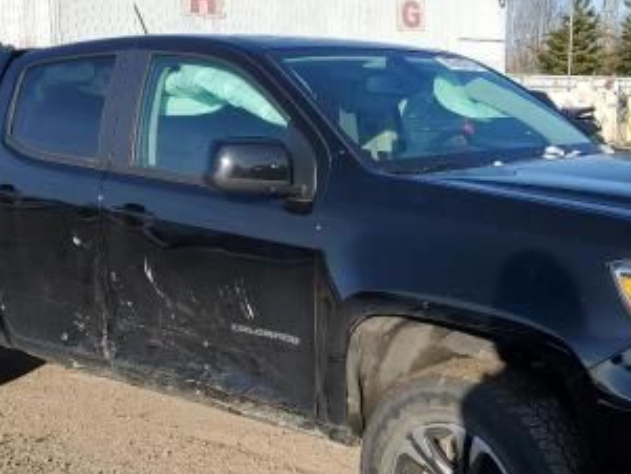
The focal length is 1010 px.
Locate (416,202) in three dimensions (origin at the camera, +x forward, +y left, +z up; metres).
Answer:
(3.31, -0.33, 0.11)

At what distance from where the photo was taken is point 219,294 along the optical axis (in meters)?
3.85

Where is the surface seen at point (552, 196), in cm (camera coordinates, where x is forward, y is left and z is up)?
(316, -74, 13)

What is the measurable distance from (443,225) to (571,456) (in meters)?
0.82

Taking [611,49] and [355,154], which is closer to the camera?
[355,154]

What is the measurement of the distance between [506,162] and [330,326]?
3.14ft

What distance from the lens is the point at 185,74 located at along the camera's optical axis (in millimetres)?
4245

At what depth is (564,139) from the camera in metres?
4.39

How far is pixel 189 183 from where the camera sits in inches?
157

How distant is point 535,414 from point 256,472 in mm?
2000

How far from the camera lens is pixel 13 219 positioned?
469cm

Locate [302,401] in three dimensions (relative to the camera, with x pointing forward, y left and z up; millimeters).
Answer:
(3653, 45, -596)

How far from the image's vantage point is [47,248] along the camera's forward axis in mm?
4538

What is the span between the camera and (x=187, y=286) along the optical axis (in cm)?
396

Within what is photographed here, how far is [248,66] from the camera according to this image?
396 cm

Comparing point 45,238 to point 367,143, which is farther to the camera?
point 45,238

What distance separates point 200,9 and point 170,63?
17.0 metres

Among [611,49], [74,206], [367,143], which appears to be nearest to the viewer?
[367,143]

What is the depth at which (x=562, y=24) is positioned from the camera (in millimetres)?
77348

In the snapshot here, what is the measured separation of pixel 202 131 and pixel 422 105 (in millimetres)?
883

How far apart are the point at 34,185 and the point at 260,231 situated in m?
1.39

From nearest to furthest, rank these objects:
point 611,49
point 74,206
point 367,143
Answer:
point 367,143, point 74,206, point 611,49

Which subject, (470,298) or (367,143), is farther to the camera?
(367,143)
